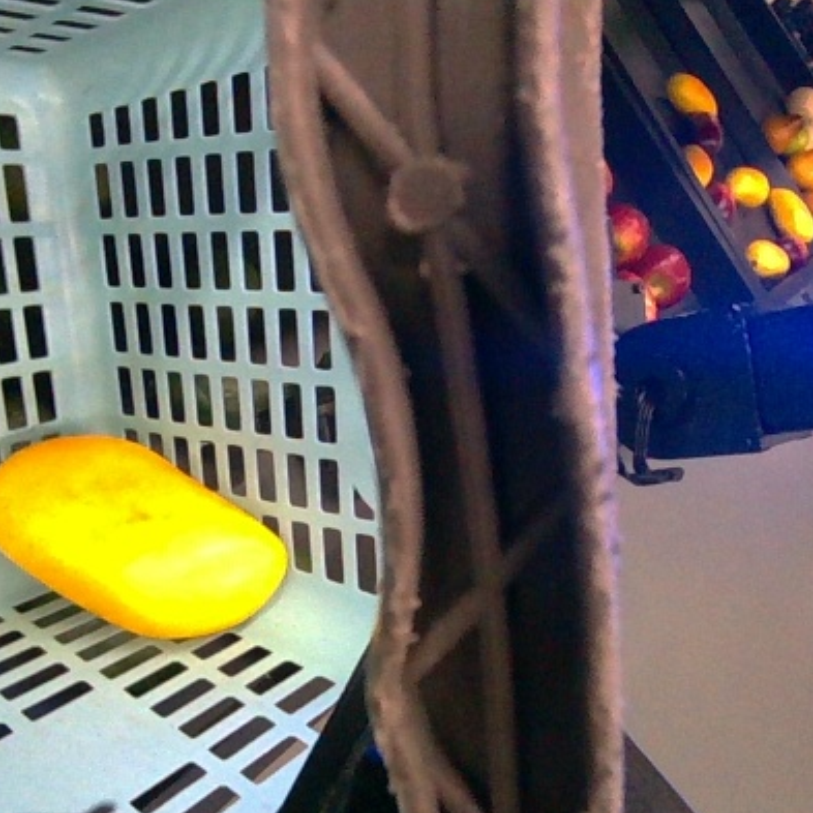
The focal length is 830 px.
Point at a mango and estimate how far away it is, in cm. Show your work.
Location: (133, 532)
Opposite edges: (7, 459), (251, 616)
Size in pixels = sqrt((251 - 7)**2 + (616 - 459)**2) = 290 px
Actual size ~ 10.6 cm
Distance = focal length * actual size / size in pixels = 830 * 10.6 / 290 = 30.3 cm
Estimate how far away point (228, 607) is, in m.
0.298
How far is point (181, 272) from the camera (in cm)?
30.0
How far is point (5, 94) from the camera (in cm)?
29.6
